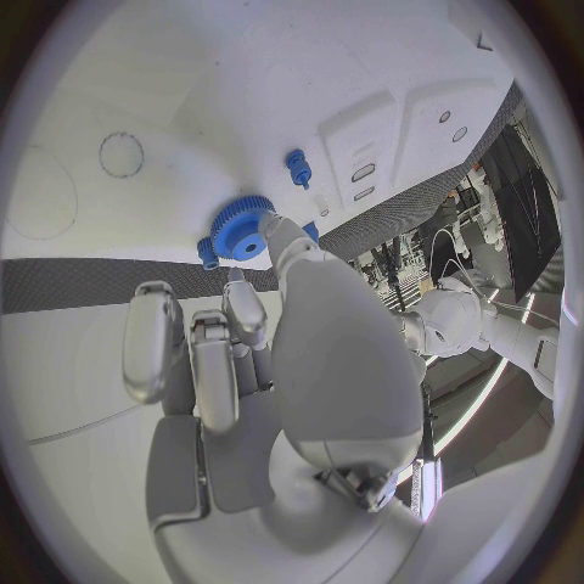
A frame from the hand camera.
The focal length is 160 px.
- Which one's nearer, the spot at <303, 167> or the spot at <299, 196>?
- the spot at <303, 167>
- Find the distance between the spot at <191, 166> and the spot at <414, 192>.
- 321 mm
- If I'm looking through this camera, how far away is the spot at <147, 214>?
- 84 mm
